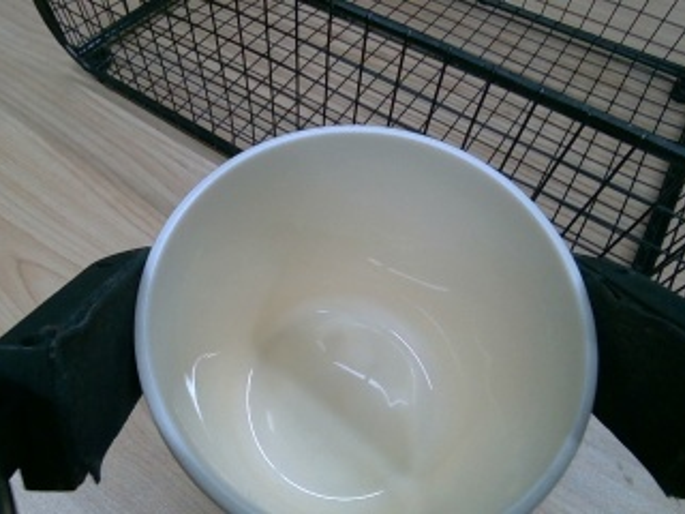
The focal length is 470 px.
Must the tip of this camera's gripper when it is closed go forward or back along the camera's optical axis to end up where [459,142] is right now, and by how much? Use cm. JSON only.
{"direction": "forward", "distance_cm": 13.5}

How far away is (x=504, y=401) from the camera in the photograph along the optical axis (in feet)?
0.306

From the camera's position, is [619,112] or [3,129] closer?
[3,129]

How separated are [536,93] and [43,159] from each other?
231 millimetres

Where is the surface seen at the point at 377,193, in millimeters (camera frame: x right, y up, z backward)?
(7, 14, -100)

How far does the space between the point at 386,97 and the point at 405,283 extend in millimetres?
172

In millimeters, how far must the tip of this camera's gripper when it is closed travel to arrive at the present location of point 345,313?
11

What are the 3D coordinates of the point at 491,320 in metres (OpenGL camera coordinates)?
(0.031, -0.013, -0.099)

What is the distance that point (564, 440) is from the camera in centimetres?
7.4

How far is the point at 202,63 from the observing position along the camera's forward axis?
268mm

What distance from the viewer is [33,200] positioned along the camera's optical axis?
21.7cm

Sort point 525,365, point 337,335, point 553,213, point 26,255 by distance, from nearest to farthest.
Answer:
point 525,365
point 337,335
point 26,255
point 553,213

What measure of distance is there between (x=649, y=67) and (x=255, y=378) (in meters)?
0.306

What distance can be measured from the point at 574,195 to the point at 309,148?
7.29 inches

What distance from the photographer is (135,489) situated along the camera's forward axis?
158 millimetres

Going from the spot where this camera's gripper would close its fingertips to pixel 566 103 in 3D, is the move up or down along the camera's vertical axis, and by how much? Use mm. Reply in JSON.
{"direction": "up", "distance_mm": 45}

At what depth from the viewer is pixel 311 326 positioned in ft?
0.389

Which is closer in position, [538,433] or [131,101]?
[538,433]

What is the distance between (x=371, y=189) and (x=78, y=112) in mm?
223

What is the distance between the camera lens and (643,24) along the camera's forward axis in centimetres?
31.3

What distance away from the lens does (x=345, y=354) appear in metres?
0.116

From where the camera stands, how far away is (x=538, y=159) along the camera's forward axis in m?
0.243

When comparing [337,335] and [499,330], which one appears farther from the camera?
[337,335]

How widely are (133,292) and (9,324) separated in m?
0.150

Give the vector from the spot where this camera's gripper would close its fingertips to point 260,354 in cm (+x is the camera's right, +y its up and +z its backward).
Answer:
(-2.2, -1.7, -0.1)

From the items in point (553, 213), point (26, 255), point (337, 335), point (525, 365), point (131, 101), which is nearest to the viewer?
point (525, 365)

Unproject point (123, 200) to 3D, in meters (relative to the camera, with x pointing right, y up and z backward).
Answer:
(-0.107, 0.028, -0.220)
